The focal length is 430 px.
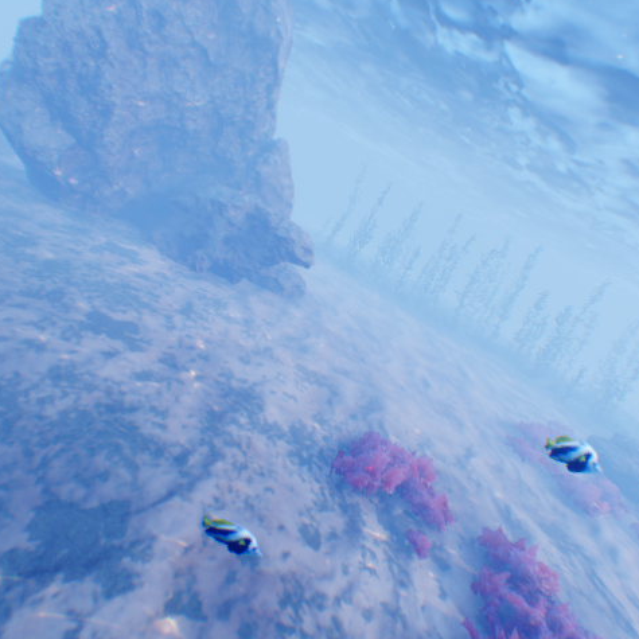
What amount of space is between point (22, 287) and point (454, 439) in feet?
39.1

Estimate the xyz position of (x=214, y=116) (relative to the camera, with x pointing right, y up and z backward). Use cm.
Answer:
(-424, 836, -1740)

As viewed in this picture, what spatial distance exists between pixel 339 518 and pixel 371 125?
4193cm

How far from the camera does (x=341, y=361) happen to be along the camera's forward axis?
14.8 metres

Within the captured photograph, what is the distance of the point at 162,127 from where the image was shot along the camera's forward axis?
16.8 m

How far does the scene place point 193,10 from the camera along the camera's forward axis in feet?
50.2

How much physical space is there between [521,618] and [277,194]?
17655mm

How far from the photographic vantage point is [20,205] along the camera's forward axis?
14.0 metres

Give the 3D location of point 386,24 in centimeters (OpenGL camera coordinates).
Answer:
(310, 1355, -1846)

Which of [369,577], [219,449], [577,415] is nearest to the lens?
[369,577]

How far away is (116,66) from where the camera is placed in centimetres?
1435

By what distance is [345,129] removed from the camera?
53.9 metres

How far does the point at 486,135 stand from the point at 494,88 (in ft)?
25.1

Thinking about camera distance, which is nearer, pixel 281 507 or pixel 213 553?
pixel 213 553

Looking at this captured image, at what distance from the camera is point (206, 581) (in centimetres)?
578

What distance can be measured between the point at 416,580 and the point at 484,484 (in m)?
5.07

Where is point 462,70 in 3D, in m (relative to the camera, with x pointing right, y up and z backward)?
(6.72, 11.74, -18.80)

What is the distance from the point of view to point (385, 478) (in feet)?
29.8

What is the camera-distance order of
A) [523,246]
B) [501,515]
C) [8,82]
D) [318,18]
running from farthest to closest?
[523,246] → [318,18] → [8,82] → [501,515]

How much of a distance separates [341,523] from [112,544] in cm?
354

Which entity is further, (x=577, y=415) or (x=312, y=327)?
(x=577, y=415)

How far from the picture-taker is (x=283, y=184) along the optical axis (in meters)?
20.0

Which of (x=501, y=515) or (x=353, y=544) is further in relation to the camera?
(x=501, y=515)
